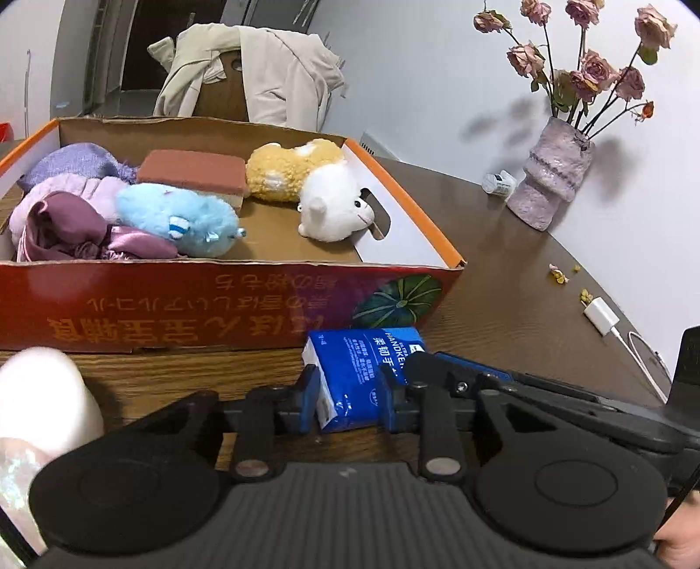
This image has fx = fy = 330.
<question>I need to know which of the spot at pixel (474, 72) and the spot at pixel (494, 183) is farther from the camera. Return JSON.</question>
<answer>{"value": "spot at pixel (474, 72)"}</answer>
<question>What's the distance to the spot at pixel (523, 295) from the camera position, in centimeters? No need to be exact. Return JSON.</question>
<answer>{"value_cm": 36}</answer>
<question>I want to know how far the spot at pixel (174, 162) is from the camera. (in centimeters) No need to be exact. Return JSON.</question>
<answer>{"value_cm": 25}</answer>
